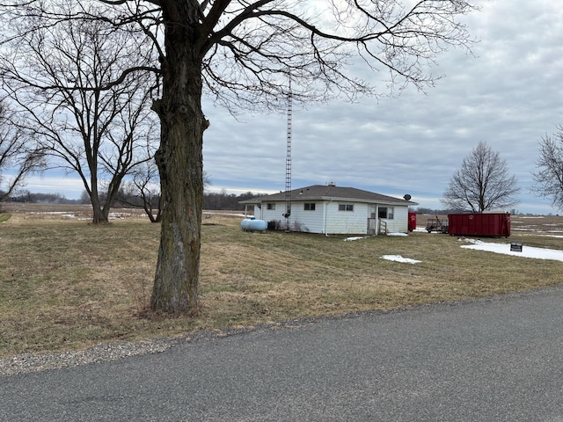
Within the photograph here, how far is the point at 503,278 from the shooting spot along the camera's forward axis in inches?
424

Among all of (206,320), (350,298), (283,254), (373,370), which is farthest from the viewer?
(283,254)

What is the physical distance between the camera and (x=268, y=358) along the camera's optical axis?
13.5 feet

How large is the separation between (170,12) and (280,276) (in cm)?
721

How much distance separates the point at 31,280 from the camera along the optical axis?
9273mm

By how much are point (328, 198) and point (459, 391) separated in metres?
21.4

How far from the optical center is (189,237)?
19.3 feet

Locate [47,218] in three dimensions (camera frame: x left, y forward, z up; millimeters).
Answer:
(21555, 37094, -690)

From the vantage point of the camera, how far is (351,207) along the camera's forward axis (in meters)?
26.2

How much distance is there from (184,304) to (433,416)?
12.7ft

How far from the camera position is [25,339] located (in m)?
4.77

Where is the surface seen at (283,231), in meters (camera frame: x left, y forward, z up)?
(-0.14, 26.45, -1.36)

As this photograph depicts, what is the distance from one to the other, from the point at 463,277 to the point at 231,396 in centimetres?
959

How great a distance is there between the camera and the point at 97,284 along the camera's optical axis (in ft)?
29.6

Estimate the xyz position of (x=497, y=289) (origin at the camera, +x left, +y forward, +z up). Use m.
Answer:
(-4.68, 8.70, -1.70)

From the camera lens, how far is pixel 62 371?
3.71m

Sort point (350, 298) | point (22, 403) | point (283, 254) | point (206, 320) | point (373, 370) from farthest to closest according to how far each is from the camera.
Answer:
point (283, 254) > point (350, 298) > point (206, 320) > point (373, 370) > point (22, 403)

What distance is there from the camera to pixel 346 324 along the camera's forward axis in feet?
18.0

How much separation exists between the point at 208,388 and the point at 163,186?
332 cm

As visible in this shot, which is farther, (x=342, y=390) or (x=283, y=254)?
(x=283, y=254)

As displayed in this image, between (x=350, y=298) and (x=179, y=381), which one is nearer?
(x=179, y=381)

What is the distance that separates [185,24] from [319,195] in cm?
1987

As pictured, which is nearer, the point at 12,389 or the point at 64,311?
the point at 12,389
